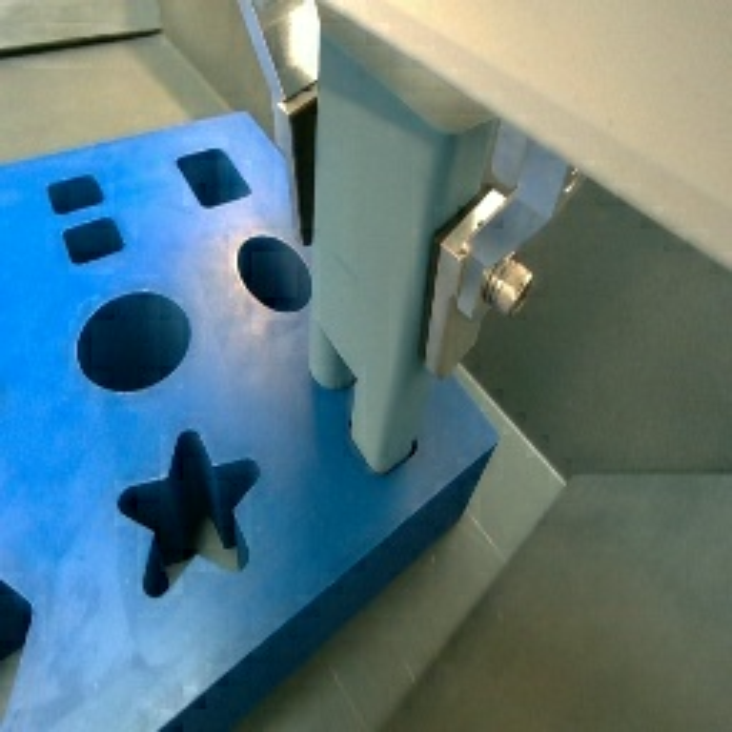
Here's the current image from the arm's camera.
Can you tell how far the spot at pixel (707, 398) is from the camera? Maybe 19.0 centimetres.
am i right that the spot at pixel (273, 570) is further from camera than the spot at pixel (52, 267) No
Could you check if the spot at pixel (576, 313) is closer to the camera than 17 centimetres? No
